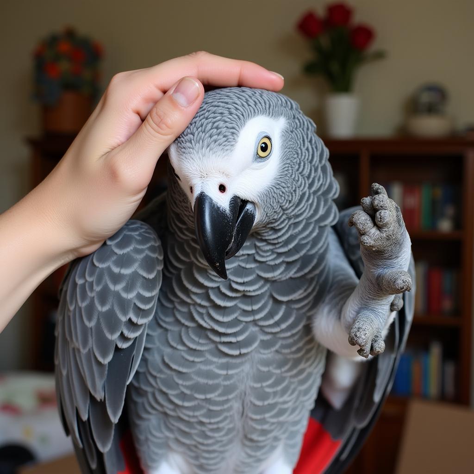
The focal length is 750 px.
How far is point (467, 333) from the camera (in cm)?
270.8
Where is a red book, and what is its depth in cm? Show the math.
Position in the image: (434, 290)
Edges: (434, 314), (435, 267)
Size in pixels = sqrt((435 - 434)**2 + (314 - 267)**2) = 47 px
Physical size ~ 17.6 cm
Depth = focal length * physical size / size in pixels = 750 * 17.6 / 47 = 280.9 cm
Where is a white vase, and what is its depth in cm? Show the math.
Position in the image: (341, 115)
Edges: (339, 138), (342, 92)
Size in pixels = sqrt((342 - 339)**2 + (138 - 92)**2) = 46 px
Physical size ~ 17.3 cm
Depth = focal length * physical size / size in pixels = 750 * 17.3 / 46 = 282.1 cm
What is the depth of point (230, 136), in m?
1.202
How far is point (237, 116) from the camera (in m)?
1.213
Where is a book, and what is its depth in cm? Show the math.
Position in the image: (435, 370)
Edges: (435, 399), (436, 340)
Size in pixels = sqrt((436 - 435)**2 + (399 - 340)**2) = 59 px
Physical size ~ 22.2 cm
Depth = focal length * physical size / size in pixels = 750 * 22.2 / 59 = 282.2 cm
